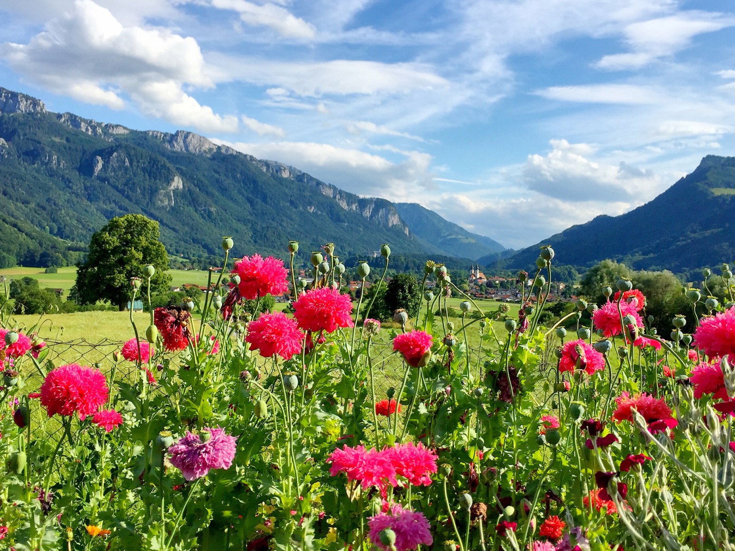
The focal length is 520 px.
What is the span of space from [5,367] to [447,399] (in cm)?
269

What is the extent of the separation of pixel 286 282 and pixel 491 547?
5.83ft

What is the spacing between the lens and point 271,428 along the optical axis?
284 cm

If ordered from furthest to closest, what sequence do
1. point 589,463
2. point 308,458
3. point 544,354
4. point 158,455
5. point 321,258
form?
point 544,354
point 321,258
point 308,458
point 158,455
point 589,463

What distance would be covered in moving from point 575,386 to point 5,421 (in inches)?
126

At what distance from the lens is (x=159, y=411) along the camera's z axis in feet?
8.84

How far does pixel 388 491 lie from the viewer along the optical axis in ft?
7.36

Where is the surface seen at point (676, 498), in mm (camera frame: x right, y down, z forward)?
(1446, 1046, 2393)

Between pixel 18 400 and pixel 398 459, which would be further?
pixel 18 400

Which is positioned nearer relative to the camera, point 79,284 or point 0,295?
point 0,295

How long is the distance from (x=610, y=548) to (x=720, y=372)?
2.65 ft

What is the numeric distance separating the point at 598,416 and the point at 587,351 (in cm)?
90

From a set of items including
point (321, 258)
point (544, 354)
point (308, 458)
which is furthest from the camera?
point (544, 354)

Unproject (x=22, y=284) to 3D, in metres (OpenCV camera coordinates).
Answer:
(-23.34, 0.61, 35.79)

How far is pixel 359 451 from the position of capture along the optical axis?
6.21ft

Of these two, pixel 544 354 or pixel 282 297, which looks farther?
pixel 544 354

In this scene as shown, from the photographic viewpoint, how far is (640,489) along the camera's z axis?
1.66m

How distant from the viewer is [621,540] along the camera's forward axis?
1736 mm

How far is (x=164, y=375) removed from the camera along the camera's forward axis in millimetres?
2849

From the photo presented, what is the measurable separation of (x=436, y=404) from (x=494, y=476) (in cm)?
71

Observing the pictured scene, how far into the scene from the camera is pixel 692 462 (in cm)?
248

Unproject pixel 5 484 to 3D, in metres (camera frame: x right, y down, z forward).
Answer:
(-1.51, 0.87, 2.21)

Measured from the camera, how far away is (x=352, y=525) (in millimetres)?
2389
